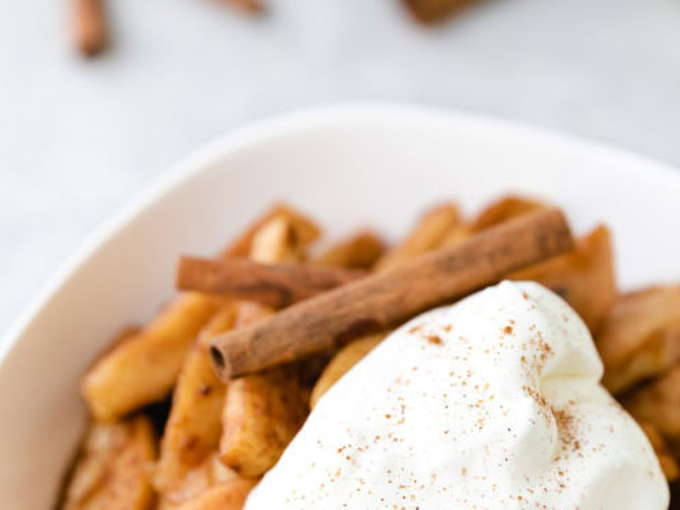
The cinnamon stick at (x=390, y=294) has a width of 0.9 cm.
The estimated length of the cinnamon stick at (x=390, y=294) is 7.0 cm.
